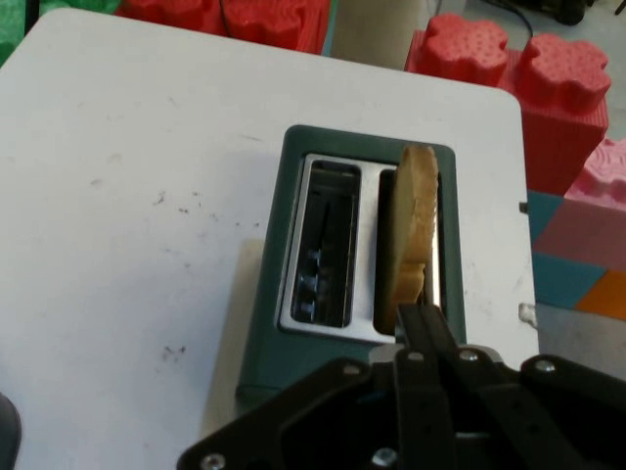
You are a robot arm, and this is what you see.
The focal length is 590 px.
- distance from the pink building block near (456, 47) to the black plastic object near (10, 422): 28 inches
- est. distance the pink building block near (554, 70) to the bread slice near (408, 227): 25 inches
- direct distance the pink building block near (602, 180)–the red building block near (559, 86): 8 inches
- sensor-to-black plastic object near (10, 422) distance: 17 inches
